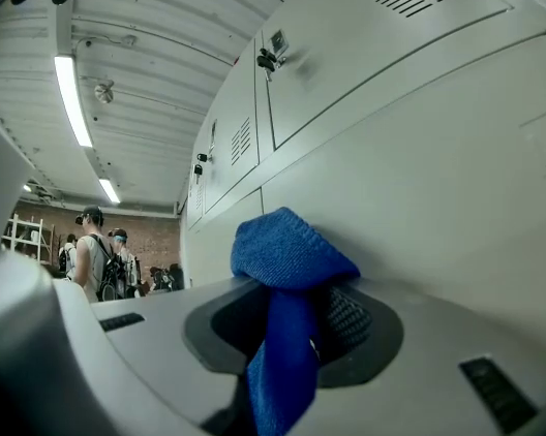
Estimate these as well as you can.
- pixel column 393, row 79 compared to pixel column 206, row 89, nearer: Pixel column 393, row 79.
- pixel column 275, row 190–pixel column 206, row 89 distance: 196.5 cm.
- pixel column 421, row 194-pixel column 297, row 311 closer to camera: Pixel column 421, row 194.
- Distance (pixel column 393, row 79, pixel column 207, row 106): 217.5 cm.
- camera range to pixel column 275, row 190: 15.7 cm.
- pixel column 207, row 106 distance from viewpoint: 159.0 cm.
